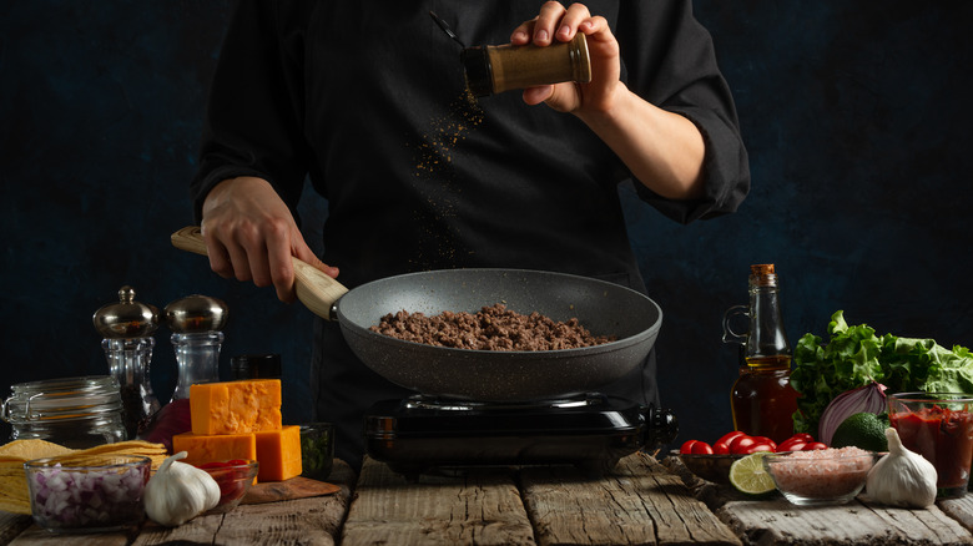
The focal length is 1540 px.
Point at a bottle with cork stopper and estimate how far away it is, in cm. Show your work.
Location: (762, 362)
Endpoints: (757, 264), (767, 436)
Span in pixels = √((767 - 757)² + (436 - 264)²) = 172 px
Actual span ≈ 16.8 cm
Distance = focal length · actual span / span in pixels = 1540 · 16.8 / 172 = 150.4 cm
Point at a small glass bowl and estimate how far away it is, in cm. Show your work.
Location: (87, 491)
Endpoints: (30, 494), (144, 489)
Span in pixels = √((144 - 30)² + (494 - 489)²) = 114 px
Actual span ≈ 8.5 cm
Distance = focal length · actual span / span in pixels = 1540 · 8.5 / 114 = 114.8 cm
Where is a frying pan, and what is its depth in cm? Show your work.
Location: (472, 298)
Endpoints: (172, 242), (651, 347)
Span in pixels = √((651 - 172)² + (347 - 242)²) = 490 px
Actual span ≈ 43.4 cm
Distance = focal length · actual span / span in pixels = 1540 · 43.4 / 490 = 136.4 cm
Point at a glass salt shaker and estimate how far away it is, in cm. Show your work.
Location: (190, 359)
Endpoints: (166, 448), (207, 296)
Span in pixels = √((207 - 166)² + (448 - 296)²) = 157 px
Actual span ≈ 14.6 cm
Distance = focal length · actual span / span in pixels = 1540 · 14.6 / 157 = 143.2 cm
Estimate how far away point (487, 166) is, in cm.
167.2
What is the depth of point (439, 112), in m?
1.68
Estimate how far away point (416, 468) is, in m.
1.27
